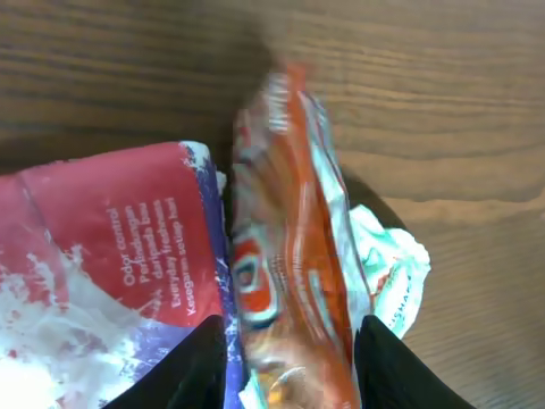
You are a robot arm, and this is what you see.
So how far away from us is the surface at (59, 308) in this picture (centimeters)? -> 10.1 centimeters
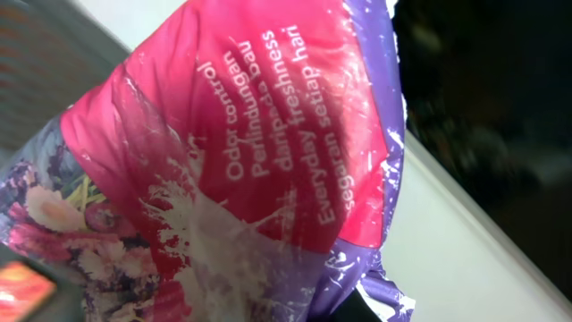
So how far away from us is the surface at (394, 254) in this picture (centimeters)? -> 62.4 centimeters
